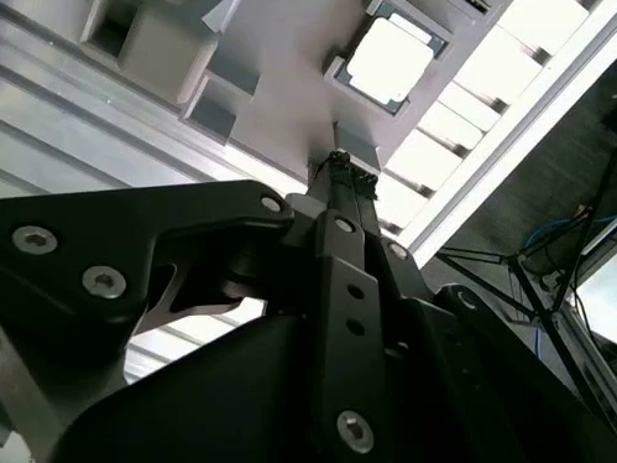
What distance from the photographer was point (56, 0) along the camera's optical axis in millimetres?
302

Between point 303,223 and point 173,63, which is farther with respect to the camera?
point 173,63

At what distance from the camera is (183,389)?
6.6 cm

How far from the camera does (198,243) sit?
0.325ft

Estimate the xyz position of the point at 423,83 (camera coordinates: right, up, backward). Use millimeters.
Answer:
(76, 97, -322)

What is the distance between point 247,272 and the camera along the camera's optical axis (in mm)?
113

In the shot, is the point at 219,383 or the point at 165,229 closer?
the point at 219,383

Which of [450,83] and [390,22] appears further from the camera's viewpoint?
[450,83]

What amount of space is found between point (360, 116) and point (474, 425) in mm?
283

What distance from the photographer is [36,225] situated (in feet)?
0.253

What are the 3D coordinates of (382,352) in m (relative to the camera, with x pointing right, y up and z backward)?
(0.013, -0.020, -0.083)

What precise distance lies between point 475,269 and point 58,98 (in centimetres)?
123.9

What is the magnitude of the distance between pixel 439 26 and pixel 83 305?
0.927 feet

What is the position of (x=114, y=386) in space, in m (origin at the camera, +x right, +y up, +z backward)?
(-0.029, -0.023, -0.072)

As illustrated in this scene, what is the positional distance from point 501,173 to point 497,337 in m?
0.281

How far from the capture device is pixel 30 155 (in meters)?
0.361

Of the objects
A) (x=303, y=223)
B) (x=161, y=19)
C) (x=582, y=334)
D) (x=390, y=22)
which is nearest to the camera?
(x=303, y=223)

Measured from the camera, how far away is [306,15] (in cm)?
30.0

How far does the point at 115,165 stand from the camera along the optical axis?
1.197 feet

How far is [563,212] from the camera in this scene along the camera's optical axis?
1.371m

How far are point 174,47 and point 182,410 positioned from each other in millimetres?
149

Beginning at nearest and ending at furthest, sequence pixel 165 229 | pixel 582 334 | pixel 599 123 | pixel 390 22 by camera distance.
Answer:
pixel 165 229, pixel 390 22, pixel 582 334, pixel 599 123

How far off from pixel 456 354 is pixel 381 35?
0.247 meters
